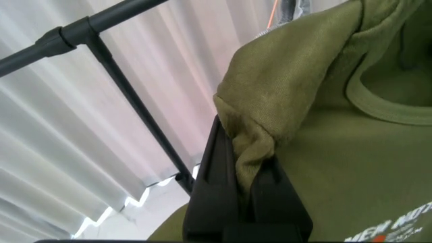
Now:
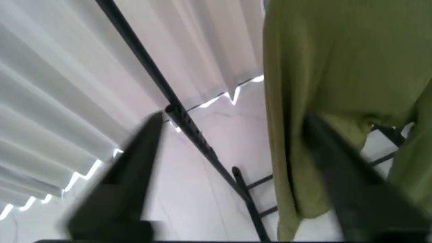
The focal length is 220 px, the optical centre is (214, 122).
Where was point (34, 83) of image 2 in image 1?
[65, 134]
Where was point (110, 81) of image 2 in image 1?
[129, 134]
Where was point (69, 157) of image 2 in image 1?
[83, 202]
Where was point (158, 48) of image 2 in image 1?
[175, 106]
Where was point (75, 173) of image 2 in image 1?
[86, 219]
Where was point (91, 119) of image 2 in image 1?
[108, 167]
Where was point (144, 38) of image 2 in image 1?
[162, 98]
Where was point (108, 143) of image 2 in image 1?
[120, 190]
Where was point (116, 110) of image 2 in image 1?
[132, 159]
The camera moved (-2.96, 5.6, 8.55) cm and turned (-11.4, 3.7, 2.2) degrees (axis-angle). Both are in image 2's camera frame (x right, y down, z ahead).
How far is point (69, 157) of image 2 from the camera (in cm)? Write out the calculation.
Same point in image 1: (83, 202)
Lens distortion: small
Without the rotation = (83, 202) rotated by (11.4, -3.7, -2.2) degrees = (73, 162)
Disparity in y = 162 - 157 = 5 px, too small to triangulate
Depth by eye: about 138.2 cm
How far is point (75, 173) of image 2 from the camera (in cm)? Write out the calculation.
Same point in image 1: (86, 219)
Lens distortion: small
Without the rotation = (86, 219) rotated by (11.4, -3.7, -2.2) degrees = (79, 178)
Disparity in y = 178 - 173 = 5 px, too small to triangulate
Depth by eye: about 148.5 cm
